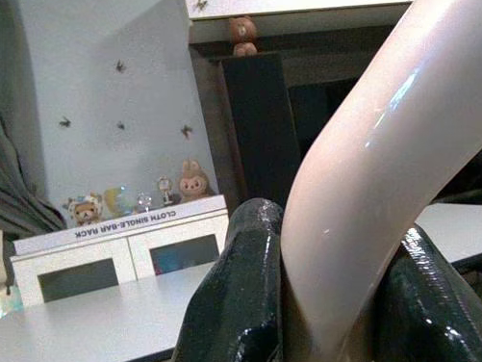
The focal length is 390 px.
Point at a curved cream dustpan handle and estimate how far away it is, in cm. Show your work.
Position in the image: (381, 180)
Edges: (354, 88), (456, 171)
Apparent span = sqrt((456 - 354)^2 + (171 - 88)^2) = 132 px
Real span: about 2.2 cm
Distance from the camera = focal length * real span / apparent span = 390 * 2.2 / 132 = 6.5 cm
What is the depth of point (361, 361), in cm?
7.2
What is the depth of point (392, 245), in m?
0.064
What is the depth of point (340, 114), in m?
0.067
